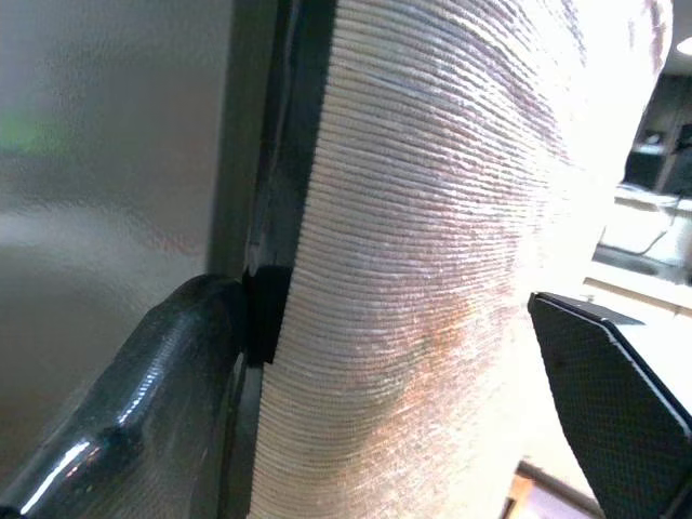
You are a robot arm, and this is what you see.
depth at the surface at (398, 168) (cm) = 7.7
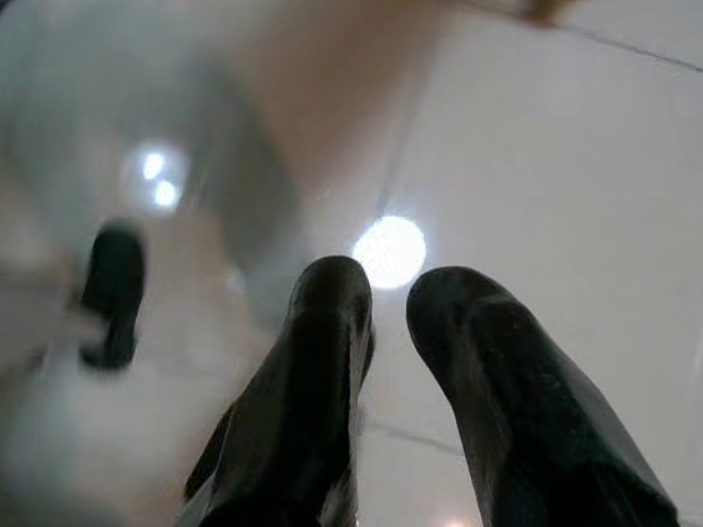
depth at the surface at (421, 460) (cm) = 61.9
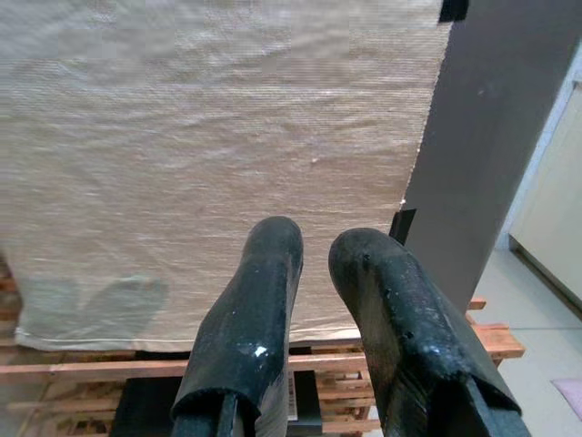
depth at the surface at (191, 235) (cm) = 27.2
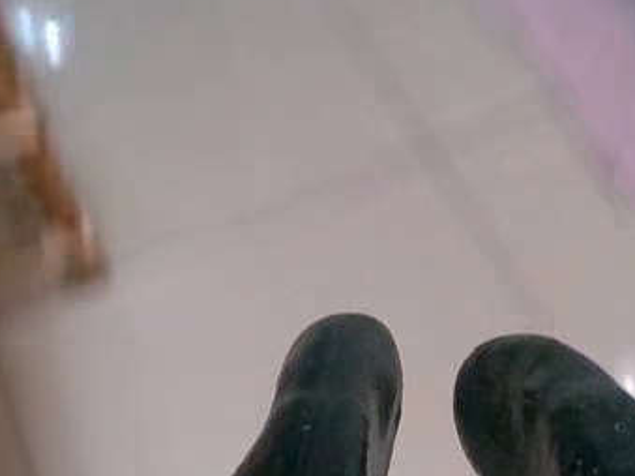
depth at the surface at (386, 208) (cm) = 84.7
